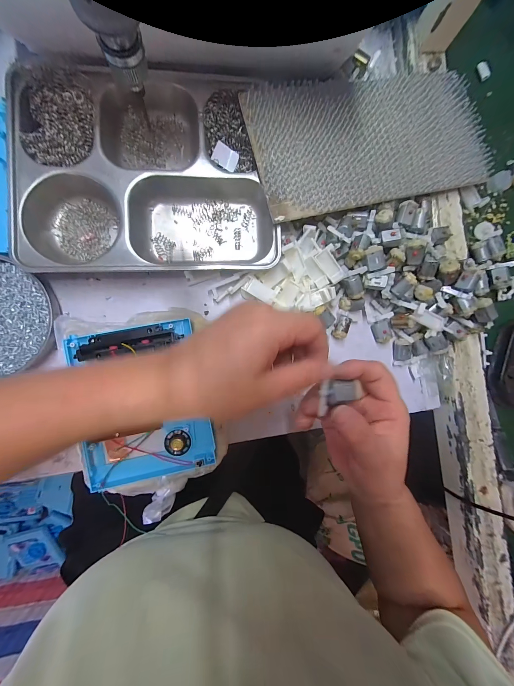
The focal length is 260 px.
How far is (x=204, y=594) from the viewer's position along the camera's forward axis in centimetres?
19.6

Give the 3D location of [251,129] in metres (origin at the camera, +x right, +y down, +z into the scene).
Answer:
(-0.006, -0.234, 0.283)

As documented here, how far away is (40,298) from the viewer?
0.289 metres

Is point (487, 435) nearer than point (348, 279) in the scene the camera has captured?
No

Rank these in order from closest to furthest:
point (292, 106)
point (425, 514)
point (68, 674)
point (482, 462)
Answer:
point (68, 674)
point (292, 106)
point (482, 462)
point (425, 514)

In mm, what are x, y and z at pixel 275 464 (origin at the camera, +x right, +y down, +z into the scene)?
(37, 245, 520)

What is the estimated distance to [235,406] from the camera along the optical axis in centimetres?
16.5

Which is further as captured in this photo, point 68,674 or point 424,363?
point 424,363

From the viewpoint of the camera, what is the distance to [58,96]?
0.852ft

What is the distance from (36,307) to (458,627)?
1.696 ft

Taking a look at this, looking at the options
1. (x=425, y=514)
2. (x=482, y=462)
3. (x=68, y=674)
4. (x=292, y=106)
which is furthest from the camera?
(x=425, y=514)

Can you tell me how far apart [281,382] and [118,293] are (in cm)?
25.0

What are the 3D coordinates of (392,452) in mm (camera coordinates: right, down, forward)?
(107, 86, 203)

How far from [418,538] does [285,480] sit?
0.289m

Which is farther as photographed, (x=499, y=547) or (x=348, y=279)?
(x=499, y=547)

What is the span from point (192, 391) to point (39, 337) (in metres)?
0.251

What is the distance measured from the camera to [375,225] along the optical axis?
0.314 m

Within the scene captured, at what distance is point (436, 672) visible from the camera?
8.15 inches

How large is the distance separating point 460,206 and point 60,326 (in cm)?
51.4

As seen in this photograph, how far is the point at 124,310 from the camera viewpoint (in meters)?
0.316

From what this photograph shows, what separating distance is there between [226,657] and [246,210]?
40.2 cm

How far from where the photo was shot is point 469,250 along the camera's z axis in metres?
0.350

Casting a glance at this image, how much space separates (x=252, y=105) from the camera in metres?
0.280
